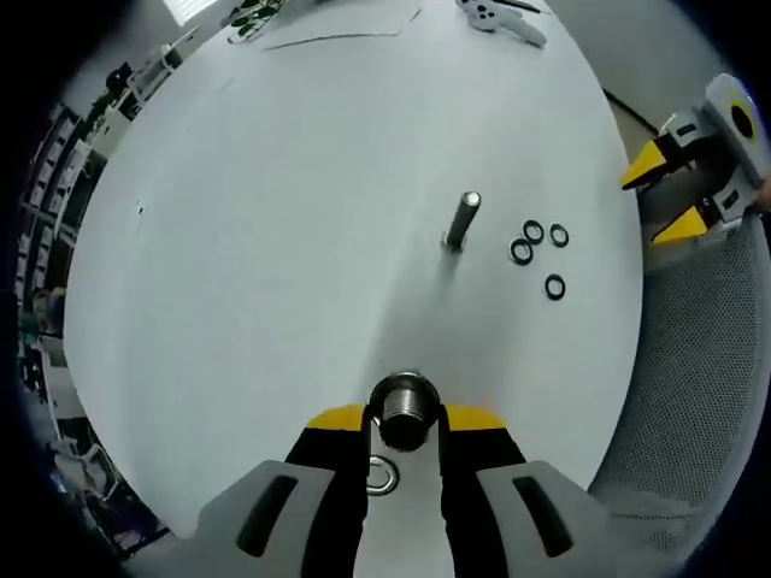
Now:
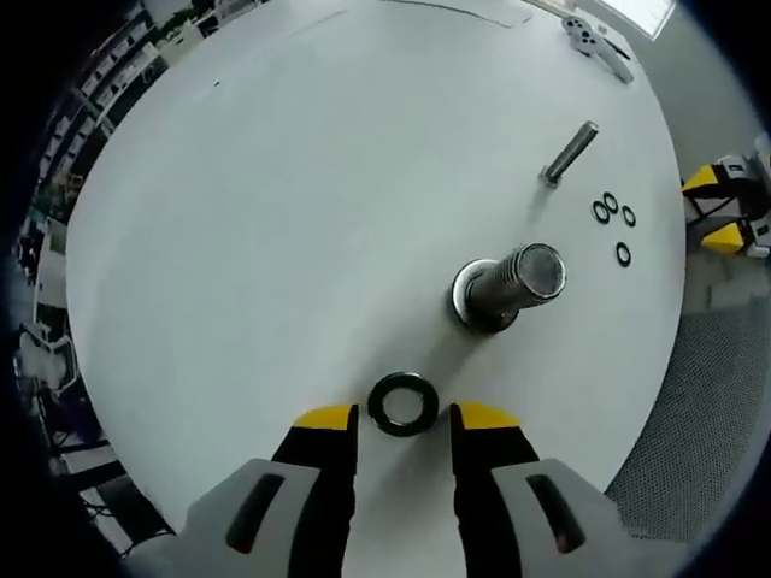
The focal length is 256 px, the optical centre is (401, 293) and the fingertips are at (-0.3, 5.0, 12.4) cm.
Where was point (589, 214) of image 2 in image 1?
[508, 261]
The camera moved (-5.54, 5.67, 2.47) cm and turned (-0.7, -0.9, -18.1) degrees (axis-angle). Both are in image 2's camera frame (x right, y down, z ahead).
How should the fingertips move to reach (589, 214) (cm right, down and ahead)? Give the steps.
In image 1: (508, 261)
Lens distortion: too large to triangulate
Depth ≈ 14.3 cm
Right of the camera ≈ 13.8 cm
Down from the camera ≈ -5.7 cm
From the fingertips = (right, down, depth) - fingertips = (13.8, -5.7, 14.3) - (-0.3, 5.0, 12.4) = (14.1, -10.7, 1.9) cm
Is that point where the fingertips would close? no
